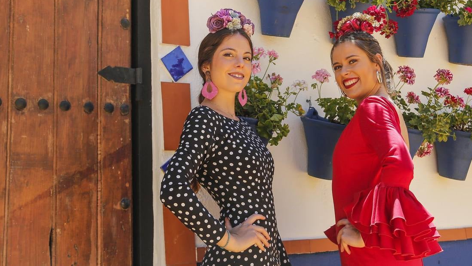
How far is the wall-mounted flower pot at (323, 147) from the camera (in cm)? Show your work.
Edge pixels: (313, 107), (313, 177)
Physical span ≈ 37.6 cm
Span in pixels = 177 - 107 = 70 px
Focal length ≈ 580 px
Distance = focal length · physical span / span in pixels = 580 · 37.6 / 70 = 311.5 cm
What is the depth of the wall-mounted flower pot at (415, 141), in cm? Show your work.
Edge pixels: (410, 128), (413, 158)
Physical span ≈ 18.5 cm
Span in pixels = √((413 - 410)² + (158 - 128)²) = 30 px
Distance = focal length · physical span / span in pixels = 580 · 18.5 / 30 = 357.7 cm
